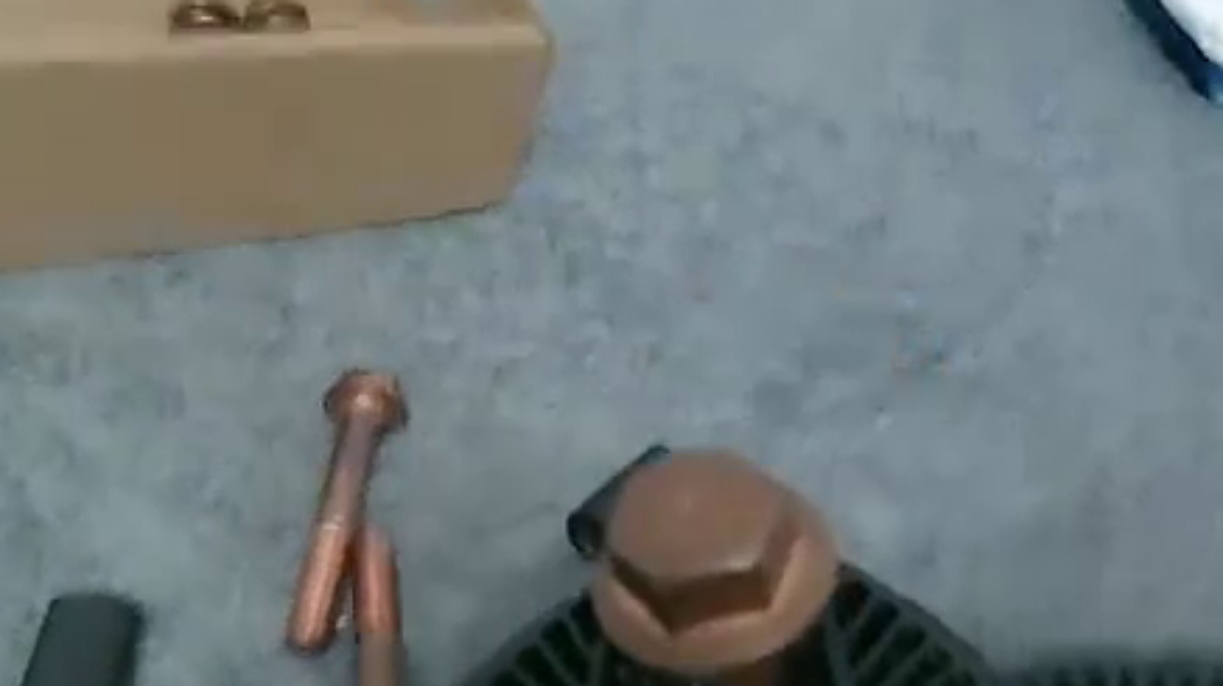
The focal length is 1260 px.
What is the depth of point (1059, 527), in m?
0.402
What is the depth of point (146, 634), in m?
0.275
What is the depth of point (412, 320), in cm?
35.7
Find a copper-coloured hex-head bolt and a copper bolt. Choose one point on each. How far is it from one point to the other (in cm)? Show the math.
Copper-coloured hex-head bolt: at (200, 12), depth ≈ 37.8 cm
Copper bolt: at (368, 404), depth ≈ 31.8 cm
Offset across the image ≈ 13.5 cm
Depth offset = 37.8 - 31.8 = 6.0 cm
Straight-line distance = √(offset across the image² + depth offset²) = √(13.5² + 6.0²) = 14.8 cm
